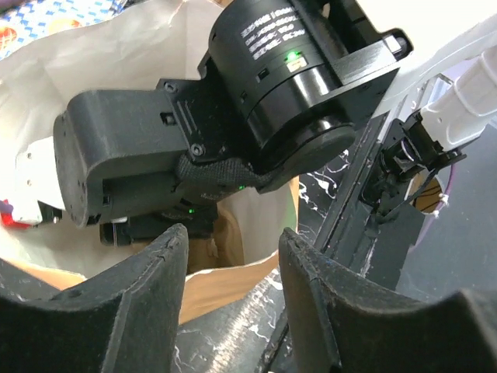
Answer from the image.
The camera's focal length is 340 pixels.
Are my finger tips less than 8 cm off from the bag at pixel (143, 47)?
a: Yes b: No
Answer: b
